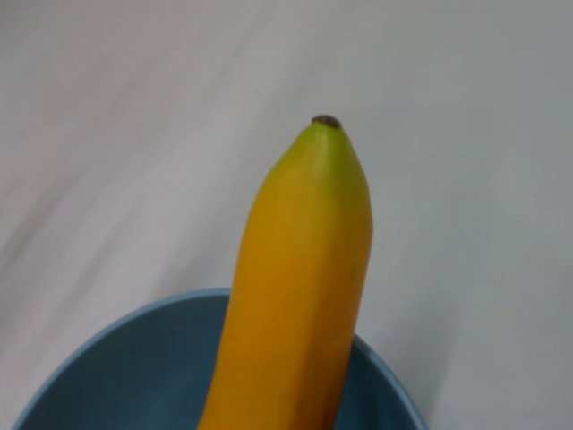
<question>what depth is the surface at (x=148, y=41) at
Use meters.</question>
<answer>~0.454 m</answer>
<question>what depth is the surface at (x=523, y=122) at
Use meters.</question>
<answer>~0.306 m</answer>
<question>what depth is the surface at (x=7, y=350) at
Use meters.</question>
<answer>~0.321 m</answer>
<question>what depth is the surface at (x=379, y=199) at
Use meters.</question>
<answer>~0.306 m</answer>
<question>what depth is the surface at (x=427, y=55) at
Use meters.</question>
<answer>~0.355 m</answer>
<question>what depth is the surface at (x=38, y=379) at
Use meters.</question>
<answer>~0.304 m</answer>
